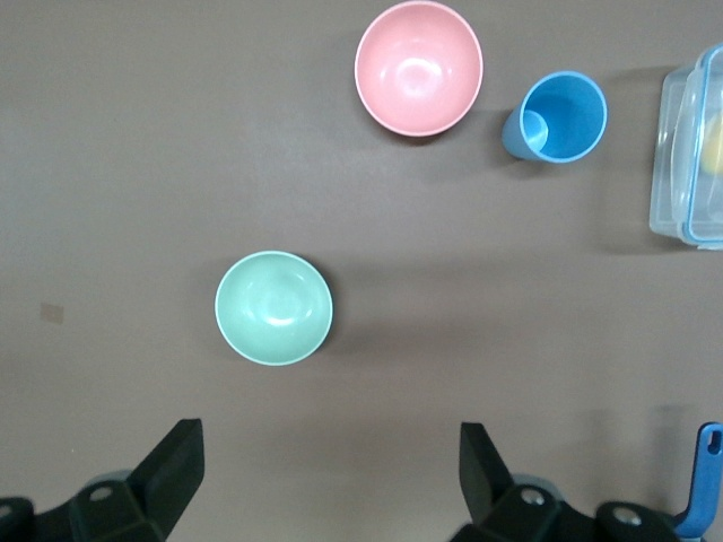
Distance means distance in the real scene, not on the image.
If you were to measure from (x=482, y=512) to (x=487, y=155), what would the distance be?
1.538 feet

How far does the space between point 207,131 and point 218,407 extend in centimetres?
35.2

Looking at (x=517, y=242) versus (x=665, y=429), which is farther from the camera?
(x=665, y=429)

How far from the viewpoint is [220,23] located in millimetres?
503

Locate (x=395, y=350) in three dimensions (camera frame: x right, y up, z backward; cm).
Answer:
(4.0, -10.0, -56.2)

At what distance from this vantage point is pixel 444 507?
0.59 m

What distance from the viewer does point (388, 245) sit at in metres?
0.54

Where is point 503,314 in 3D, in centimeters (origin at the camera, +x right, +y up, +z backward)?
(17.5, -5.3, -55.1)

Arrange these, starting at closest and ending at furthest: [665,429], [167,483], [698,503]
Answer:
[167,483] → [698,503] → [665,429]

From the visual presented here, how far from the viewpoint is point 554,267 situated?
54.1 cm

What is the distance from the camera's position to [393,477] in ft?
1.93

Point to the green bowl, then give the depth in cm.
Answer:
[275,308], 55.1 cm

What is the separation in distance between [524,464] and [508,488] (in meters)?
0.54

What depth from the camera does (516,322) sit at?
1.813ft

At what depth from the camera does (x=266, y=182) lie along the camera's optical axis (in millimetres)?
531

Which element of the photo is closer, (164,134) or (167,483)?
(167,483)

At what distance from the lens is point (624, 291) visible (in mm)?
544

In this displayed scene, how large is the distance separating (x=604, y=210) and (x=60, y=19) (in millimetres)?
683
